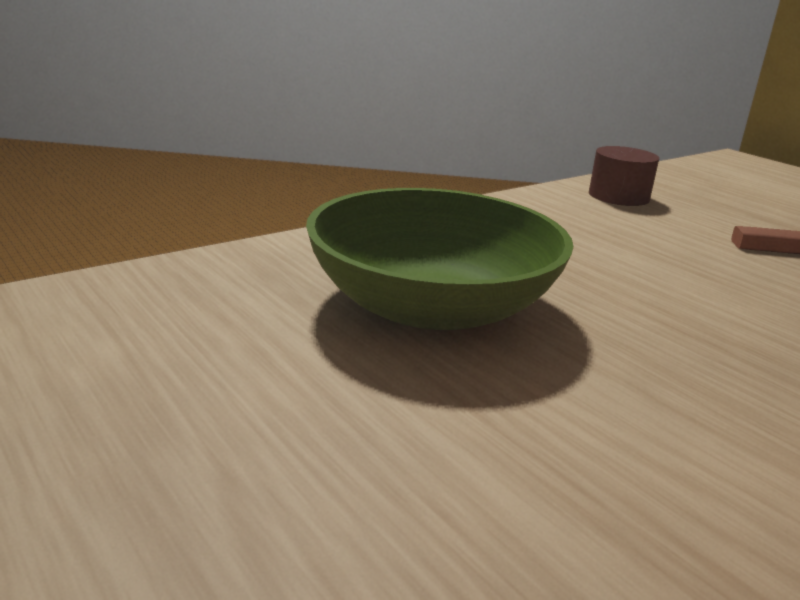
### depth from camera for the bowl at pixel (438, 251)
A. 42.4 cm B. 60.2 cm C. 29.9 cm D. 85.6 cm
C.

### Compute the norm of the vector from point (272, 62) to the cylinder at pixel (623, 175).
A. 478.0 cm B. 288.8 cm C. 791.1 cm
B.

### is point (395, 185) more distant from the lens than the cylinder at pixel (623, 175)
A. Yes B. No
A.

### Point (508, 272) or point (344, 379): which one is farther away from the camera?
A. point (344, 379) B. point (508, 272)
B.

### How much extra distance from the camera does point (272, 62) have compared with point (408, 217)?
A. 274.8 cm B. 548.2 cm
A.

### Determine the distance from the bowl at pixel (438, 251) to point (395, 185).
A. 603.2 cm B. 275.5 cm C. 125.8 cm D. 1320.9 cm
B.

